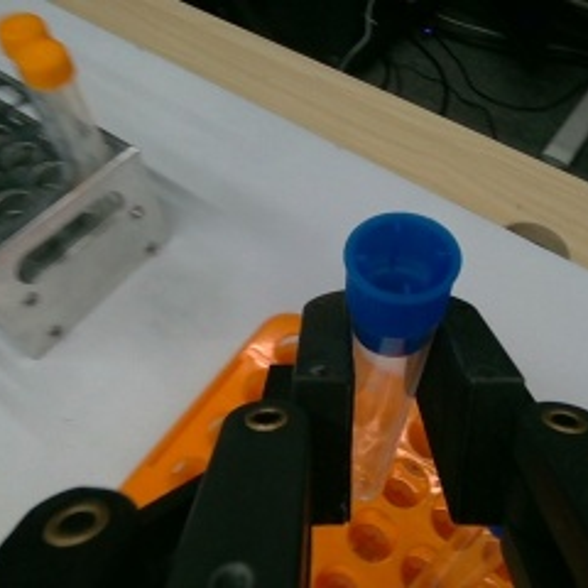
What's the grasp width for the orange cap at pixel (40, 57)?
0.8 inches
